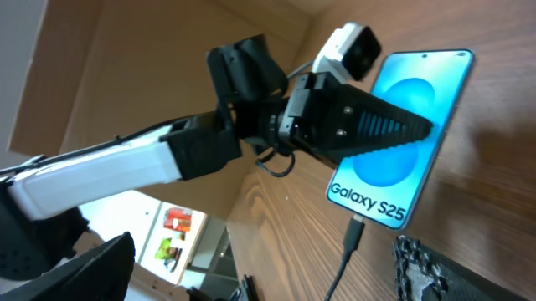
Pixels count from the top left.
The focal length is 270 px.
Determine the left-right offset of the phone near <378, 179> from the fingertips. Use cm. Roughly is fine.
=> Right by 9 cm.
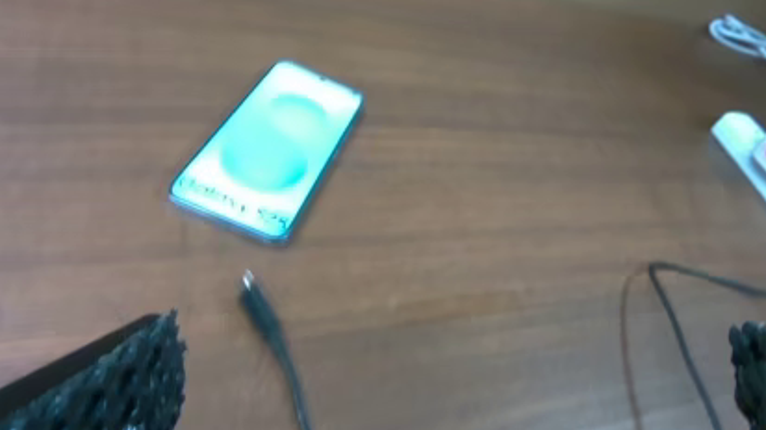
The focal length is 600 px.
Determine the left-right offset of the phone near <245, 182> from the fingertips. Use cm. Roughly is fine.
=> Left by 13 cm.
